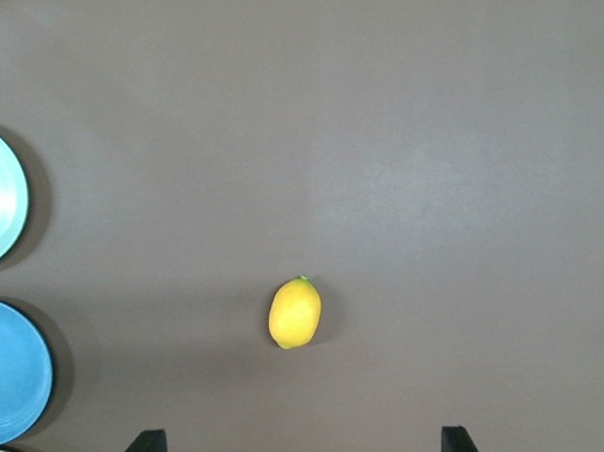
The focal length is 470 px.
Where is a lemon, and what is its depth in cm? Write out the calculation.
Position in the image: (294, 311)
Edges: (295, 278), (295, 347)
Size in pixels = 347 - 278 = 69 px
True size ≈ 8.4 cm
Distance = focal length × true size / size in pixels = 470 × 8.4 / 69 = 57.2 cm
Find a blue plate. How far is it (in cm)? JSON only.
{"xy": [1, 372], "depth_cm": 60.5}
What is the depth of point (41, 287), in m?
0.613
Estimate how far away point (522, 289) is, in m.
0.621
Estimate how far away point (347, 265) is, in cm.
61.6
